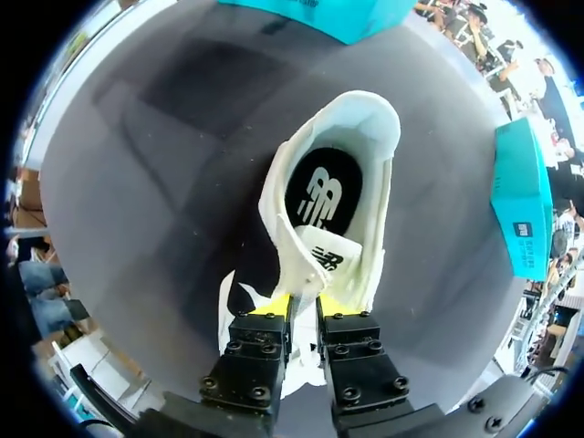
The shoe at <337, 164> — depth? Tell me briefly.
About 15.6 centimeters.
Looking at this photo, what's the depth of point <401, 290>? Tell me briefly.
About 22.1 centimeters.
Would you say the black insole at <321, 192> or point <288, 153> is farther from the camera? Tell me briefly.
the black insole at <321, 192>
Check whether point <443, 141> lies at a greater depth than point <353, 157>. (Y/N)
Y
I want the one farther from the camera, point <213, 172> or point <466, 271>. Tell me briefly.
Point <466, 271> is the more distant one.
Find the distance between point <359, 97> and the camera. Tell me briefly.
It's 8.4 centimeters away.
